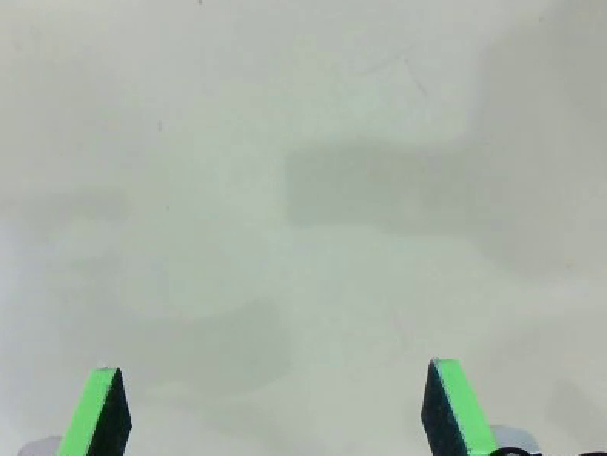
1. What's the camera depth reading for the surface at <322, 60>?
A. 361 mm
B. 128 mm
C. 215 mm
C. 215 mm
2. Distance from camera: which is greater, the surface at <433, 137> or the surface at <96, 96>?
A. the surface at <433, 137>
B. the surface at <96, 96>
B. the surface at <96, 96>
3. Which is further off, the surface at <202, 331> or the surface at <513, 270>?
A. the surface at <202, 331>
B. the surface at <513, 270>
A. the surface at <202, 331>
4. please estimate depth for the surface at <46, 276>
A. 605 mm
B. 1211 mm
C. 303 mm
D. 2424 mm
C. 303 mm
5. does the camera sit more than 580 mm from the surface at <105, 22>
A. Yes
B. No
B. No
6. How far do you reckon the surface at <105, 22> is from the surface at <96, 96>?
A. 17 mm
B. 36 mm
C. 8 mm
B. 36 mm
